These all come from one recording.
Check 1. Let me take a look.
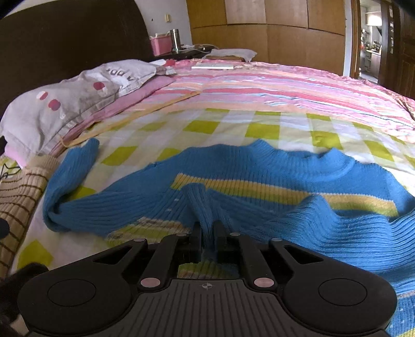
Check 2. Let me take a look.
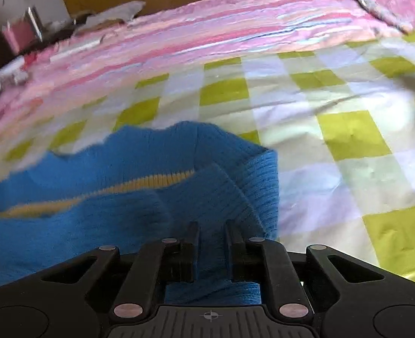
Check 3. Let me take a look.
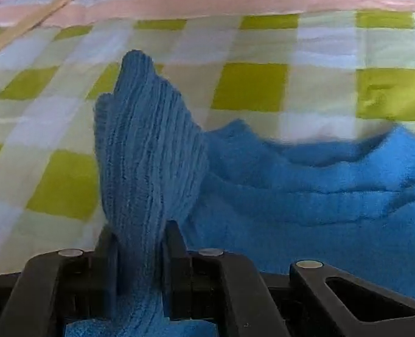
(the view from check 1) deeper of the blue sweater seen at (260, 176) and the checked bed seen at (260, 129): The checked bed
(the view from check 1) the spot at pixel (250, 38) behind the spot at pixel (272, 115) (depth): 122 centimeters
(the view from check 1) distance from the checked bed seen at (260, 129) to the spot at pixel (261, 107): 13 centimeters
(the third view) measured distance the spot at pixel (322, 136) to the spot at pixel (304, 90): 5 centimeters
